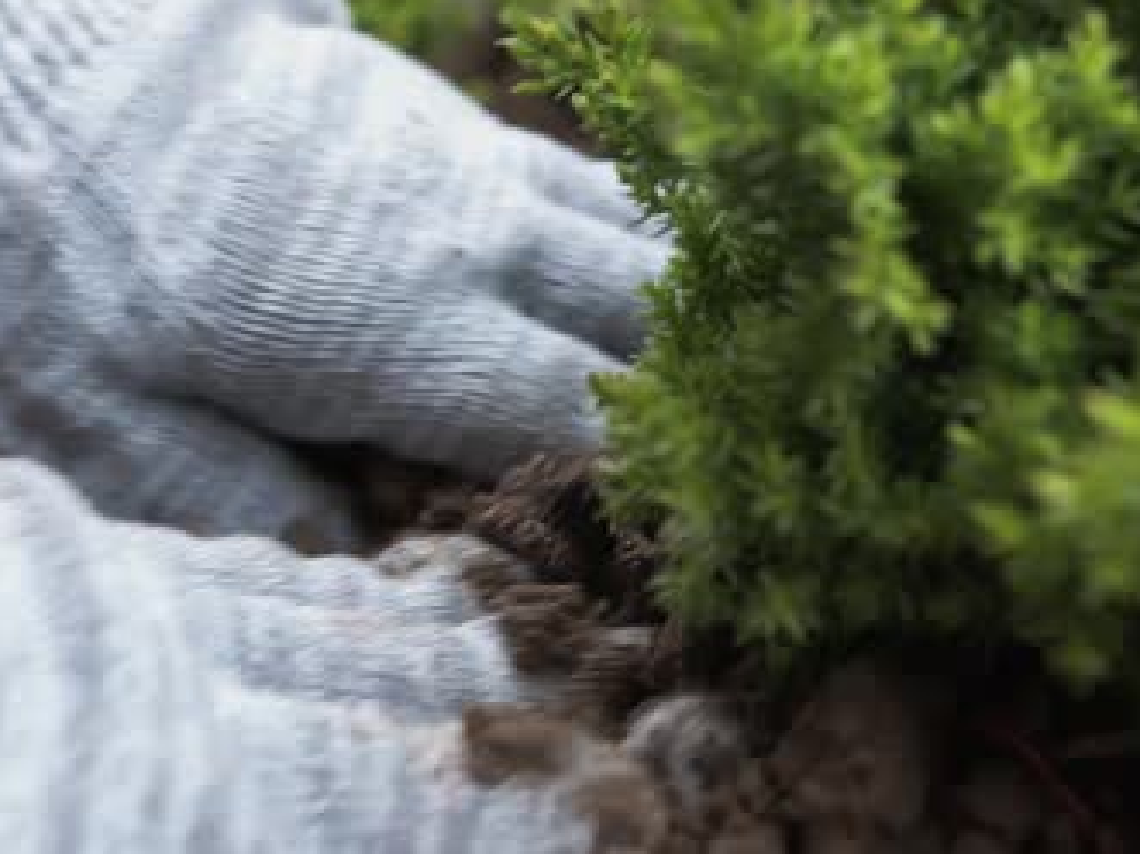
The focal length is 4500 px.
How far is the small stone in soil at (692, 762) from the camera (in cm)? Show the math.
Endpoints: (634, 713), (720, 804)
True span ≈ 2.0 cm
Span in the image = √((720 − 634)² + (804 − 713)²) = 125 px
Distance = focal length × true span ÷ span in the image = 4500 × 2.0 ÷ 125 = 72.0 cm
